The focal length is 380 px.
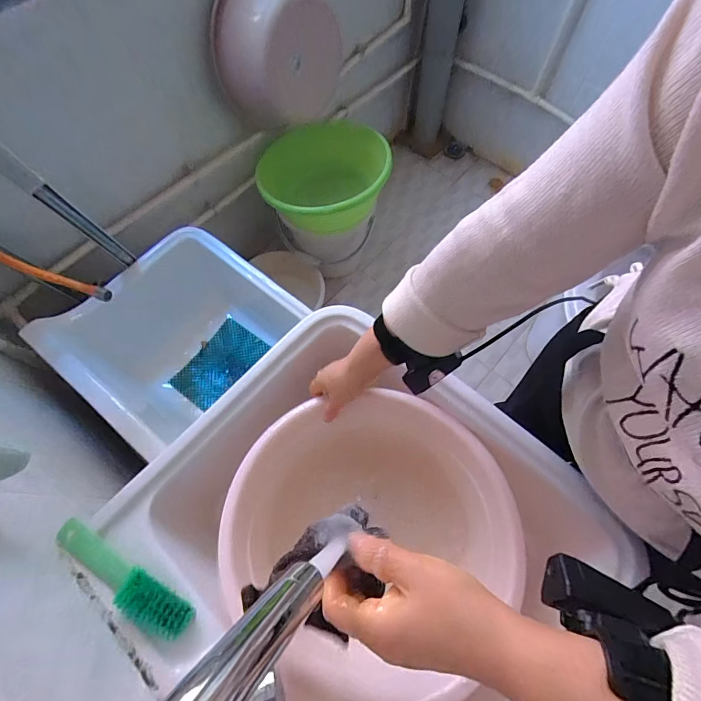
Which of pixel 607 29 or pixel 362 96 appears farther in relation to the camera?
pixel 362 96

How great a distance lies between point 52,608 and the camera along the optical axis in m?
0.382

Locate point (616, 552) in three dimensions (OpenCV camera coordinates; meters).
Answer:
(0.306, 0.233, 0.433)

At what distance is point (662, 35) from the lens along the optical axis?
179mm

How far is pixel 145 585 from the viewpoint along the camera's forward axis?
1.377ft

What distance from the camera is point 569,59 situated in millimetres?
1218

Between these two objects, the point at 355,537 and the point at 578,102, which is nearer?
the point at 355,537

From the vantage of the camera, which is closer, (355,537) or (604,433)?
(355,537)

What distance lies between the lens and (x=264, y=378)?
539 mm

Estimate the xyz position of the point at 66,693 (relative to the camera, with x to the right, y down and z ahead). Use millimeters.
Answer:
(-239, 290, 323)

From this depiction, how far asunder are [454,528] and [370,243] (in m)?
1.177

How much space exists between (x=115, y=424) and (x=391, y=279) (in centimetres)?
99.9

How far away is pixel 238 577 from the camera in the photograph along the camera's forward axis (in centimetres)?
44.8

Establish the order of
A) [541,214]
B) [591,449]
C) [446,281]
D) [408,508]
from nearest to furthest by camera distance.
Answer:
[541,214] → [446,281] → [591,449] → [408,508]

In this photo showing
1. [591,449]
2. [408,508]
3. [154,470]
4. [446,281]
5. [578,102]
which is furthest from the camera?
[578,102]

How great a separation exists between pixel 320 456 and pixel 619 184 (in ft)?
1.635

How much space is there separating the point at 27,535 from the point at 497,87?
182.6 centimetres

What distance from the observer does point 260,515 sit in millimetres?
554

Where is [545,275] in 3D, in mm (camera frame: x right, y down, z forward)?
(149, -57, 289)

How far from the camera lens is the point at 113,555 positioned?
1.494 ft

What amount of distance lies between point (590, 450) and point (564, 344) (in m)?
0.198

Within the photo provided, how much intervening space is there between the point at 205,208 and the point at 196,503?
946 millimetres

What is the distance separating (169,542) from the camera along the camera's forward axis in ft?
1.511
